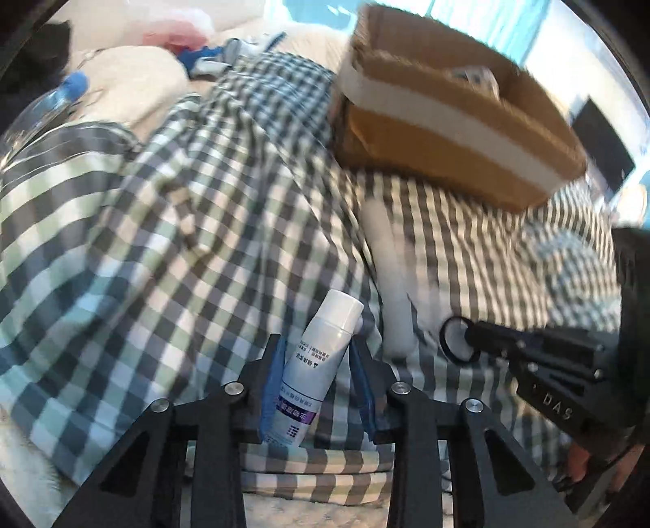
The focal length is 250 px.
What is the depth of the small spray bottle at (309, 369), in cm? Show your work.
True size ~ 2.2 cm
Opposite edges: (288, 359), (333, 381)
Size in pixels = sqrt((333 - 288)**2 + (381 - 359)**2) = 50 px
Distance = focal length * true size / size in pixels = 250 * 2.2 / 50 = 11.0 cm
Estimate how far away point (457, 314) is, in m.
0.171
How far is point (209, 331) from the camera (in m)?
0.132
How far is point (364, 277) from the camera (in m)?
0.174
